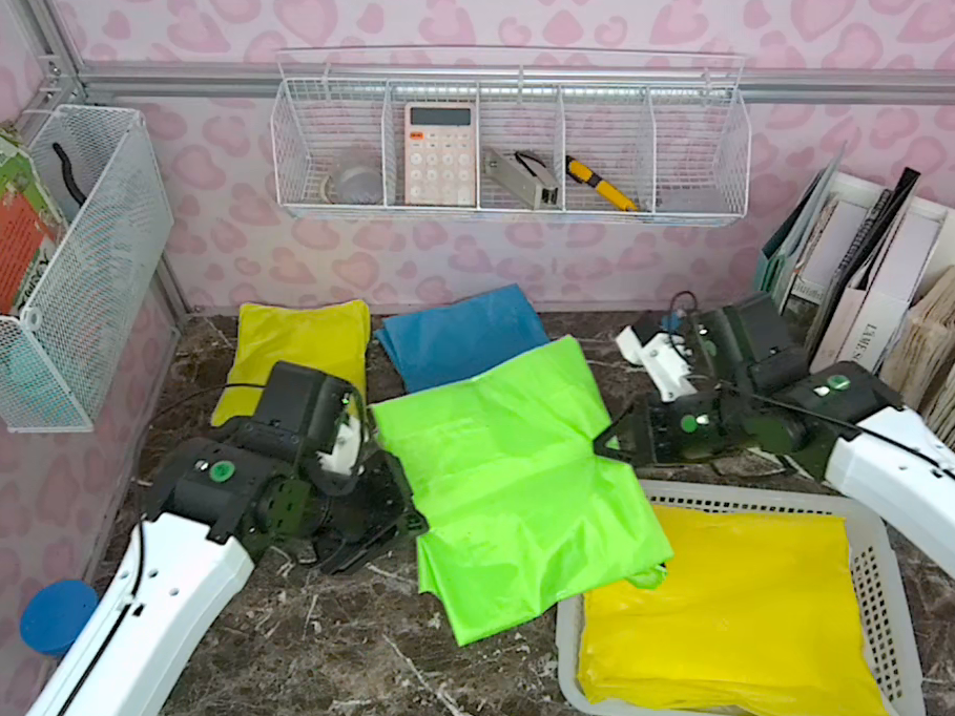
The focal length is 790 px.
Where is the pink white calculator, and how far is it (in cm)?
(439, 133), 96.6 cm
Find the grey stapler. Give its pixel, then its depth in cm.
(534, 184), 90.8 cm
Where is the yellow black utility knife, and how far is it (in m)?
(579, 169), 1.011 m
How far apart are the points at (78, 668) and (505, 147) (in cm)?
78.4
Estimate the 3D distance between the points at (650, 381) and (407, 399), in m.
0.24
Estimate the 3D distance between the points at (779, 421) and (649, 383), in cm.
16.1
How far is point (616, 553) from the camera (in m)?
0.75
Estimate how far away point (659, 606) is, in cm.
83.8
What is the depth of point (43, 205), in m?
0.82
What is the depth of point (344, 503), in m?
0.62
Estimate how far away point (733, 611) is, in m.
0.83
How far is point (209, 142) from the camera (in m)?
1.06
